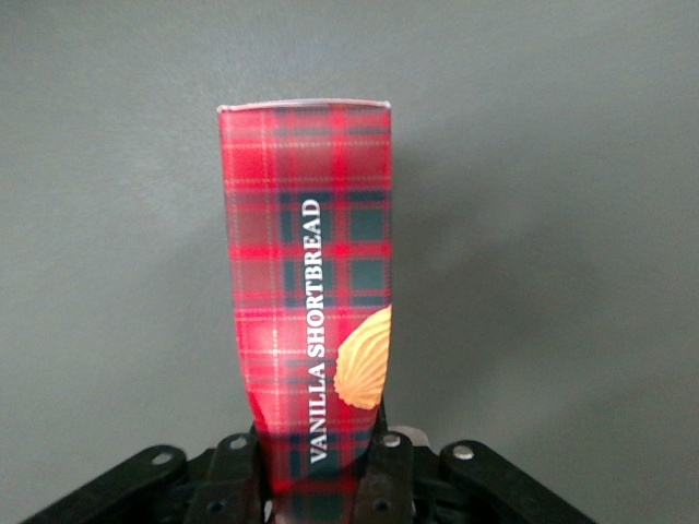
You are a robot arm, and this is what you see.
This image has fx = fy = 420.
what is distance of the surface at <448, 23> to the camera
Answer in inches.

8.7 inches

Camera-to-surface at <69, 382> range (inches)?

10.1 inches

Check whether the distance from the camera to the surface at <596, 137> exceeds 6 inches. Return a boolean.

true

